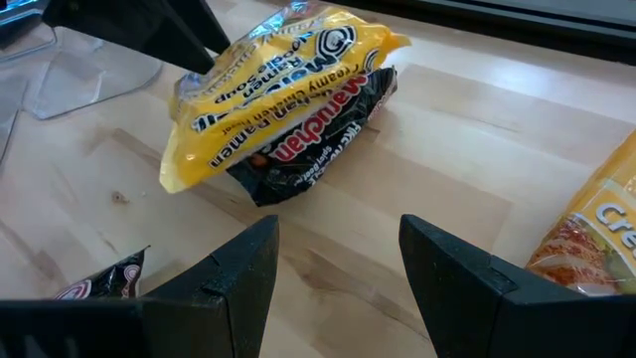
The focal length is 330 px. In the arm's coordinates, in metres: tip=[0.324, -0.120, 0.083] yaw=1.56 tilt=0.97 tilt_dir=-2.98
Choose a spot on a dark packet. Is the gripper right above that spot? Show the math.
Dark packet: pixel (309, 149)
Going straight down, the gripper lands at: (373, 299)
Gap right in the image ~ -0.027 m
Gap up in the image ~ 0.077 m
Image right, in the arm's axes = (cos(yaw), sin(yaw)) = (cos(1.56), sin(1.56)) = (0.011, 1.000)
Image up, in the arm's axes = (-sin(yaw), cos(yaw)) = (-1.000, 0.011)
Move = gap right * image right + gap up * image up = -0.027 * (0.011, 1.000) + 0.077 * (-1.000, 0.011) = (-0.077, -0.026) m
Target = tip + move = (0.324, -0.120) + (-0.077, -0.026) = (0.247, -0.146) m
Distance to move = sqrt((-0.077)**2 + (-0.026)**2) = 0.081 m
Lined up (within 0.02 m)? 0.081 >= 0.02, so no
